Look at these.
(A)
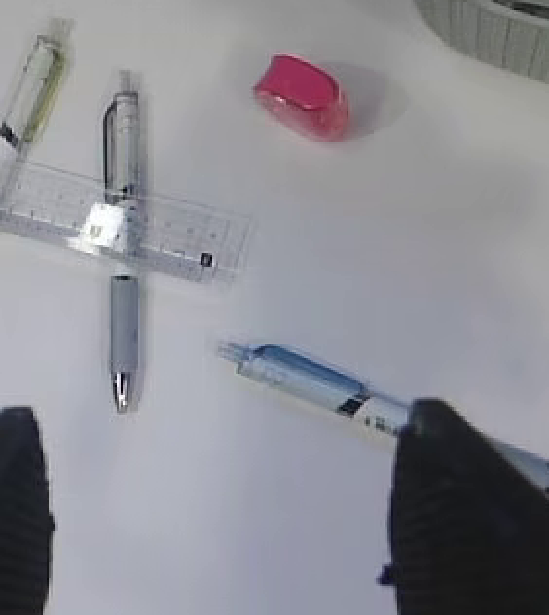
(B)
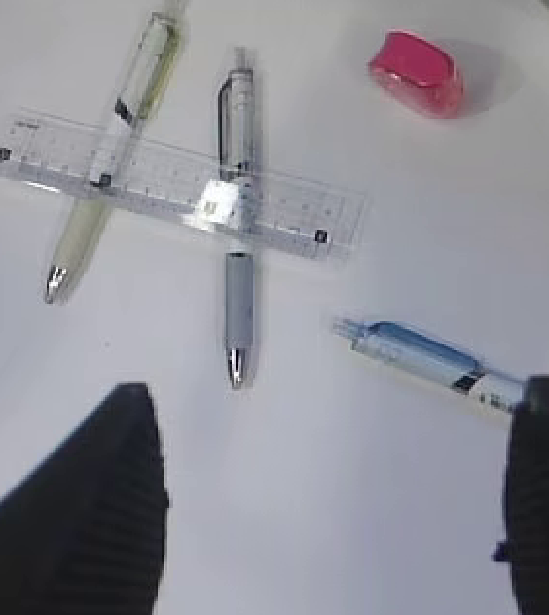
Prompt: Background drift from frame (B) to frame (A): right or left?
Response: left

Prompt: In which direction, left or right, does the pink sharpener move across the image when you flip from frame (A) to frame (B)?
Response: right

